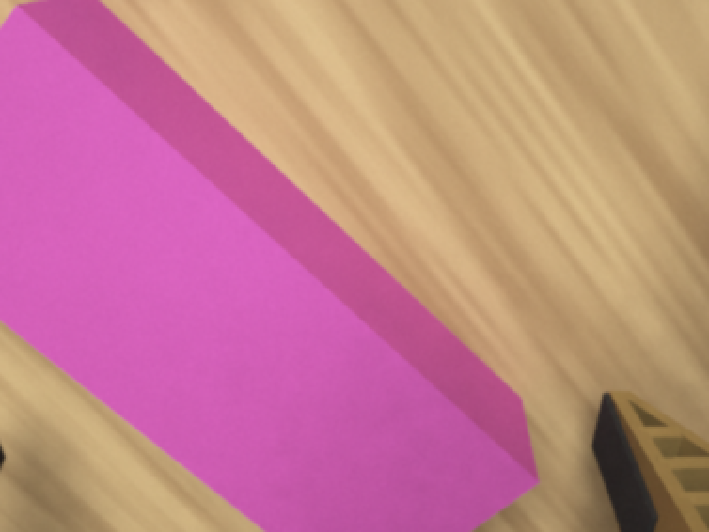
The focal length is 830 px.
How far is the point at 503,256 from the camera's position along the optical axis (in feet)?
0.481

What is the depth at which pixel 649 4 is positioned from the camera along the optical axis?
13.0cm

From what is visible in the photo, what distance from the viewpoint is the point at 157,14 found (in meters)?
0.135

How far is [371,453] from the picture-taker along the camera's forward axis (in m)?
0.133

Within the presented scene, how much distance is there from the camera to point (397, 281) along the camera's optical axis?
15.0 centimetres

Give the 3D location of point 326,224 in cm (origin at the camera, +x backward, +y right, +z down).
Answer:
(-14.2, -0.5, -0.7)

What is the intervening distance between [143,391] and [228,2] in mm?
64

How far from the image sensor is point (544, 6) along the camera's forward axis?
0.131m

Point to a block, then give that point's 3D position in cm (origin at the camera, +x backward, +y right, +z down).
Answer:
(207, 299), at (-12.5, -2.2, 0.5)

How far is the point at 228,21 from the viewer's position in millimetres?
135

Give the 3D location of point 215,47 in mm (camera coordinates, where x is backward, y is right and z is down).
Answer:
(-137, -23, -36)

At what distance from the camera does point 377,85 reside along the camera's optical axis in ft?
0.450
